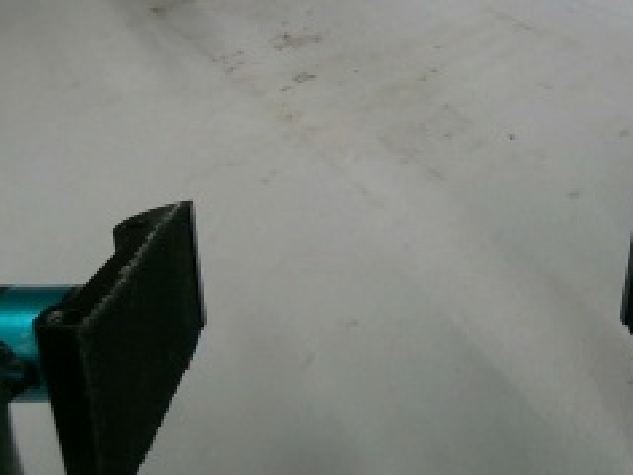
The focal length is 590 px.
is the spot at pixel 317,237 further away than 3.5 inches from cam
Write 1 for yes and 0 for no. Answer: 1
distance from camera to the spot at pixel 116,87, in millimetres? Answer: Relative to the camera, the spot at pixel 116,87 sits at a depth of 231 millimetres.
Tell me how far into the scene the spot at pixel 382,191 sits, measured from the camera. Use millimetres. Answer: Looking through the camera, the spot at pixel 382,191 is about 179 millimetres away.
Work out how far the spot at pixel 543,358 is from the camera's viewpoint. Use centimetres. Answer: From the lens, the spot at pixel 543,358 is about 13.5 centimetres away.
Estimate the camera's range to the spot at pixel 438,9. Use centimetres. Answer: Seen from the camera, the spot at pixel 438,9 lies at a depth of 25.9 centimetres.
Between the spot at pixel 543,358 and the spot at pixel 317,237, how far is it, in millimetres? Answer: Taking depth into account, the spot at pixel 317,237 and the spot at pixel 543,358 are 68 millimetres apart.
